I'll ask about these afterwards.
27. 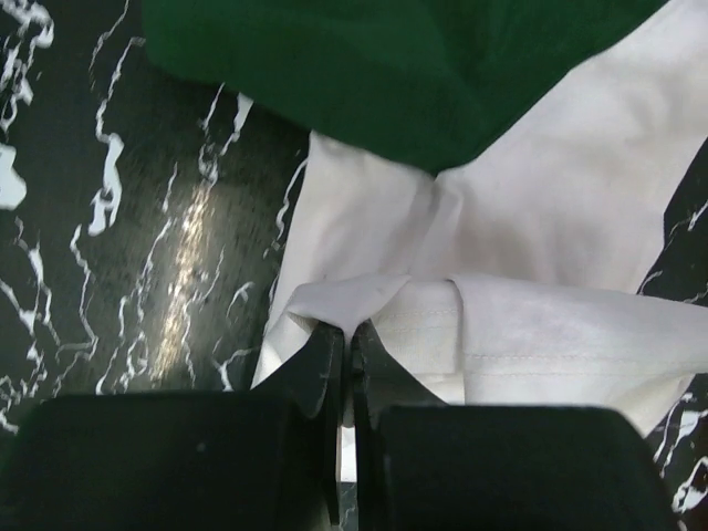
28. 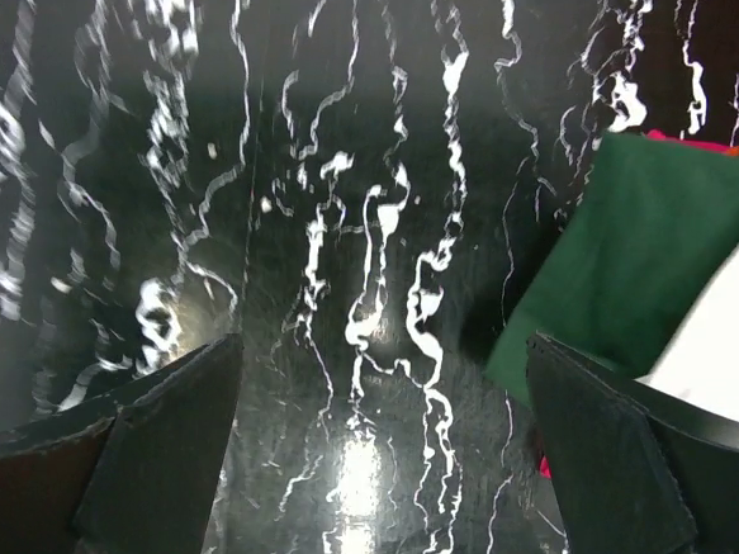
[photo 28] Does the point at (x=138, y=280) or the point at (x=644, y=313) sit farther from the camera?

the point at (x=138, y=280)

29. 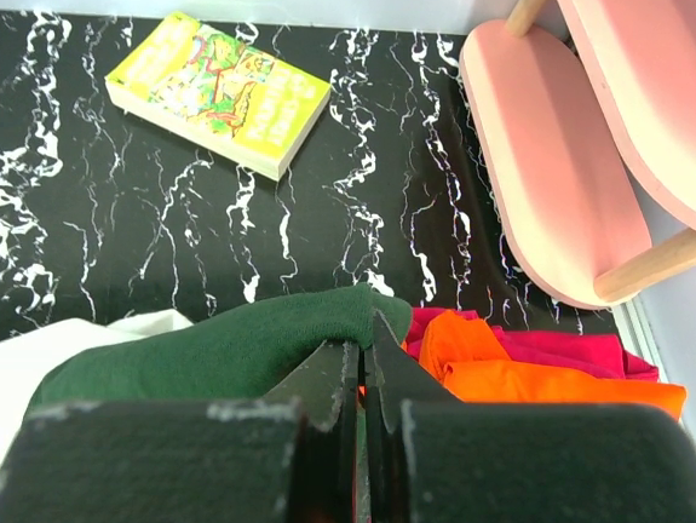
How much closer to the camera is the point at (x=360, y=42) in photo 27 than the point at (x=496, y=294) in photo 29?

290 mm

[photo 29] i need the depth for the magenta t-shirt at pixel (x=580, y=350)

450 mm

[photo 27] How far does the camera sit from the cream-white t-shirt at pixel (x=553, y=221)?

239 mm

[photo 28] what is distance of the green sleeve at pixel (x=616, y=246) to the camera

267 mm

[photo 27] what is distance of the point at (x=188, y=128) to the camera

222 mm

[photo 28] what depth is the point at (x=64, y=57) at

321 mm

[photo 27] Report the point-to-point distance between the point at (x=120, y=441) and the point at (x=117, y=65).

236 mm

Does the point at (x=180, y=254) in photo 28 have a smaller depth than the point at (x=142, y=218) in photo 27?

no

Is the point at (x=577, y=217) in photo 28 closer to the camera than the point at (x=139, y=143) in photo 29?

yes

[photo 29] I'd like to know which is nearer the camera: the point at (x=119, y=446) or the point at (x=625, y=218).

the point at (x=119, y=446)

